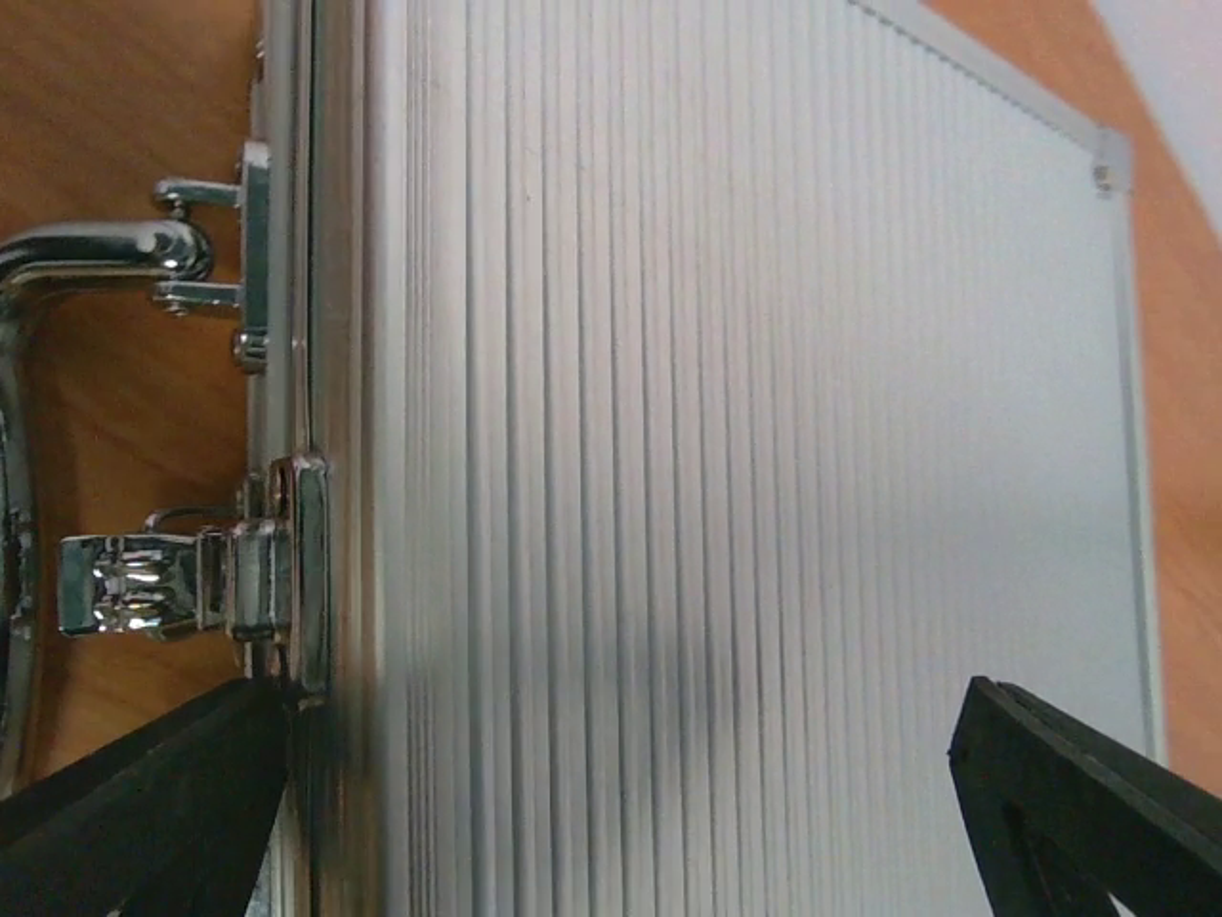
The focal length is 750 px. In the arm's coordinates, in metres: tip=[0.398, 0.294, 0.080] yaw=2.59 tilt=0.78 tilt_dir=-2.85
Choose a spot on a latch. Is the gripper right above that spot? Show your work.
Latch: pixel (191, 583)
Spot straight below the gripper: (535, 689)
Gap right in the picture ≈ -0.047 m
Gap up in the picture ≈ 0.017 m
Picture right, in the arm's axes = (cos(yaw), sin(yaw)) = (cos(2.59), sin(2.59)) = (-0.852, 0.524)
Picture up, in the arm's axes = (-sin(yaw), cos(yaw)) = (-0.524, -0.852)
Move = gap right * picture right + gap up * picture up = -0.047 * (-0.852, 0.524) + 0.017 * (-0.524, -0.852) = (0.031, -0.039) m
Goal = tip + move = (0.398, 0.294) + (0.031, -0.039) = (0.429, 0.255) m
Distance to move = sqrt(0.031^2 + (-0.039)^2) = 0.050 m
Lined up (within 0.02 m)? 0.050 >= 0.02, so no
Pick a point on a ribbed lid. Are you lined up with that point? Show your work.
Ribbed lid: pixel (726, 383)
Spot straight below the gripper: (535, 689)
Gap right in the picture ≈ 0.047 m
Gap up in the picture ≈ 0.055 m
Picture right, in the arm's axes = (cos(yaw), sin(yaw)) = (cos(2.59), sin(2.59)) = (-0.852, 0.524)
Picture up, in the arm's axes = (-sin(yaw), cos(yaw)) = (-0.524, -0.852)
Move = gap right * picture right + gap up * picture up = 0.047 * (-0.852, 0.524) + 0.055 * (-0.524, -0.852) = (-0.069, -0.022) m
Goal = tip + move = (0.398, 0.294) + (-0.069, -0.022) = (0.329, 0.272) m
Distance to move = sqrt((-0.069)^2 + (-0.022)^2) = 0.072 m
Lined up (within 0.02 m)? 0.072 >= 0.02, so no
